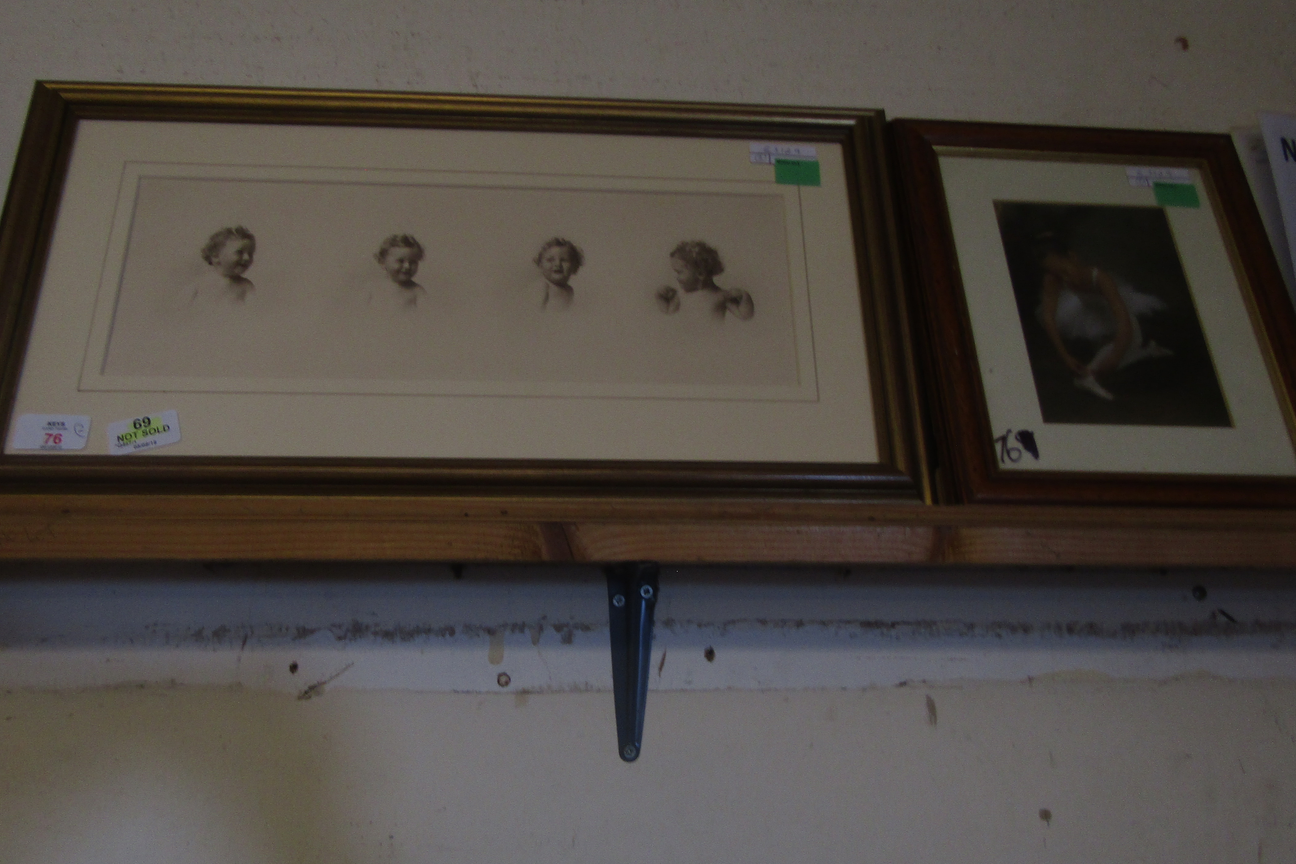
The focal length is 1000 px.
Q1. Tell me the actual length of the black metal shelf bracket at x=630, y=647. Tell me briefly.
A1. Roughly 136 mm at its longest.

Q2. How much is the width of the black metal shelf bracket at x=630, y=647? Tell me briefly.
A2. Something like 28 mm.

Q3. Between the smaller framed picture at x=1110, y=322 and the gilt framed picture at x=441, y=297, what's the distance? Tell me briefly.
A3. Straight line: 505 mm.

